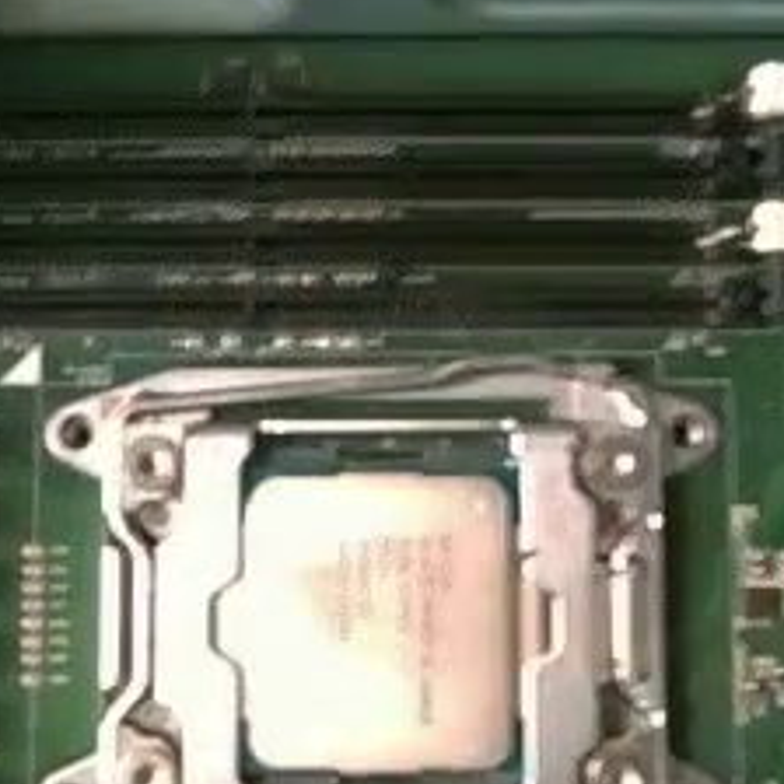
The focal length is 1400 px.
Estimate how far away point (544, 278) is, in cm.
21.5
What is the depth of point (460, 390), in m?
0.213
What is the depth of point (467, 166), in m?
0.217
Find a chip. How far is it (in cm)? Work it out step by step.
Location: (372, 596)
Edge pixels: (369, 474), (369, 775)
Size in pixels = 775 - 474 = 301 px
Actual size ≈ 4.4 cm
Depth = focal length · actual size / size in pixels = 1400 · 4.4 / 301 = 20.5 cm
